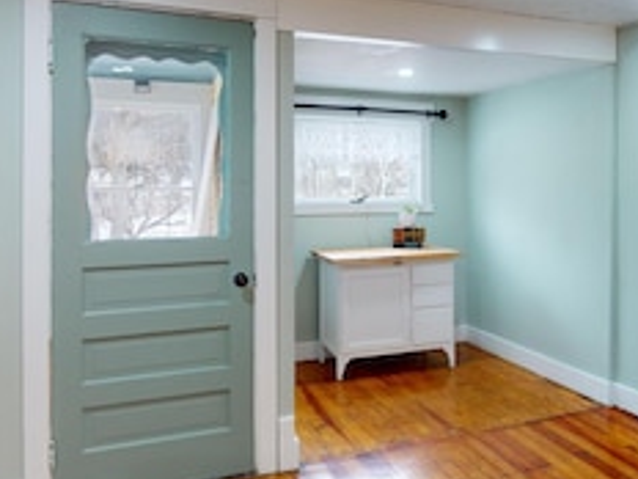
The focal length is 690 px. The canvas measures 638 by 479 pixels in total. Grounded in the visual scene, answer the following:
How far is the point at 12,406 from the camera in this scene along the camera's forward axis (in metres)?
2.94

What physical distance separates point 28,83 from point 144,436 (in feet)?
5.00

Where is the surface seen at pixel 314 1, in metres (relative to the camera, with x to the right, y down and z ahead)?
(0.01, -1.10, 3.27)

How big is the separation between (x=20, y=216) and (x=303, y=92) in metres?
2.90

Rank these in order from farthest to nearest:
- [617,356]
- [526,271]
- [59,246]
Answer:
[526,271] > [617,356] > [59,246]

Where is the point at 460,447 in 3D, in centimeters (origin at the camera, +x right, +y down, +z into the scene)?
(75, 108, 348)

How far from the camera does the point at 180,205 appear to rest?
318 centimetres

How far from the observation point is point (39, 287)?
2954 mm

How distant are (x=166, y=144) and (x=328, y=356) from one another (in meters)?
2.64

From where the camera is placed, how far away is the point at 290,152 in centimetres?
330

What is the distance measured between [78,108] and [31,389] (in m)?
1.14

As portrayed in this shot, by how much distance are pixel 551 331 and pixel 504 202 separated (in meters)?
1.12

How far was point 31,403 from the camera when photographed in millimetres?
2953

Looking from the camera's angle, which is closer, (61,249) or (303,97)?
(61,249)

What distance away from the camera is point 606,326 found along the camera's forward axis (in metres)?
4.00

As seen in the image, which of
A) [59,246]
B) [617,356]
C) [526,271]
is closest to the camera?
[59,246]

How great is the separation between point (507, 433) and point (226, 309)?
1670 mm

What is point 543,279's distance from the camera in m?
4.68

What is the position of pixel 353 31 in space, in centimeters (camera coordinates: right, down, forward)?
(19, -99, 334)

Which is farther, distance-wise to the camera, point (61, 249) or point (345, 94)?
point (345, 94)

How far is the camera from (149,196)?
10.3ft

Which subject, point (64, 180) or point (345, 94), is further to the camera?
point (345, 94)

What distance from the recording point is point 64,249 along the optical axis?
2980mm
